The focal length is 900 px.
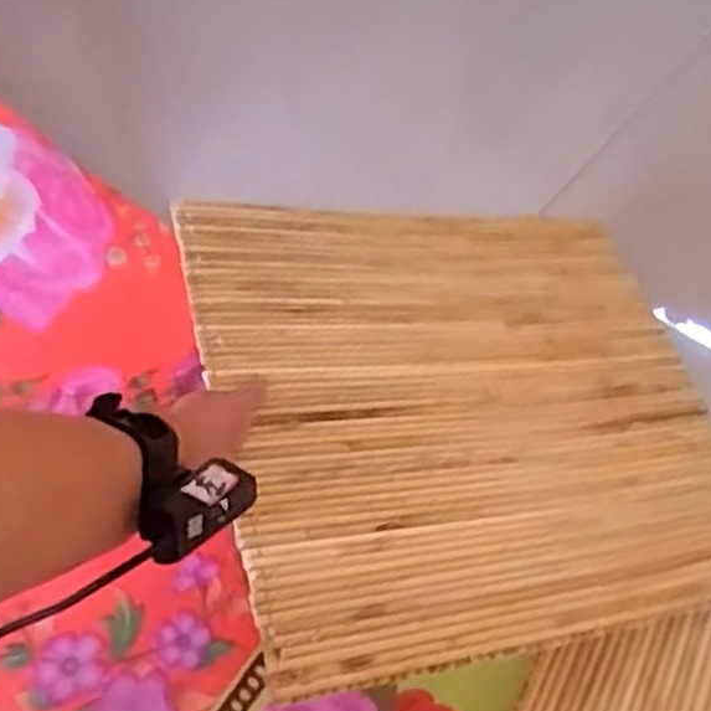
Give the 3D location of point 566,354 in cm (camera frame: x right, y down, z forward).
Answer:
(19.6, -0.1, 81.6)

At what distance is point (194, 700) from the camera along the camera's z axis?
2.363 ft

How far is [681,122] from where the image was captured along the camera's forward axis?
1.876 m

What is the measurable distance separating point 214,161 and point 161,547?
1624 millimetres

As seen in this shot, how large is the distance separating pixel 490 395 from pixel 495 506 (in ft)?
0.352

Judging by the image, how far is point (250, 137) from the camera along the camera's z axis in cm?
199.6

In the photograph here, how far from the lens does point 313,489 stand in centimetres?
66.1

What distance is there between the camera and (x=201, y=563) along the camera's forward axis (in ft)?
2.572

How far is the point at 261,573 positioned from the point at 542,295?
40.1 centimetres

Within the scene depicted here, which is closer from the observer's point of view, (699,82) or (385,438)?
(385,438)

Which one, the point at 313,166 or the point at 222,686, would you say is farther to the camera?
the point at 313,166

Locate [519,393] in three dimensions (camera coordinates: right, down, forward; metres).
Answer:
(0.143, 0.033, 0.771)

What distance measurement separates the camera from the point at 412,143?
2019mm

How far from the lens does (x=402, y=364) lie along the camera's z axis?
0.756 metres

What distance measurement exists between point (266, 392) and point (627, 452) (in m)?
0.314

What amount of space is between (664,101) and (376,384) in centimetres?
138.5

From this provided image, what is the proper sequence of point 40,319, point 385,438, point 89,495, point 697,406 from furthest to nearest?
point 40,319 > point 697,406 > point 385,438 > point 89,495

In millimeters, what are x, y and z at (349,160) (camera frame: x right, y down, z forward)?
(-11, -439, 2011)

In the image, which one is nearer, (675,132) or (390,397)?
(390,397)

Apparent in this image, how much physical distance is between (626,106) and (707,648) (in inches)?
57.26

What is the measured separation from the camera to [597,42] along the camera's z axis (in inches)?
74.02

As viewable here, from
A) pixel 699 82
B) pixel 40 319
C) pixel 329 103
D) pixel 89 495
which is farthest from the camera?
pixel 329 103

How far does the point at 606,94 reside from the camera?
1.894 m
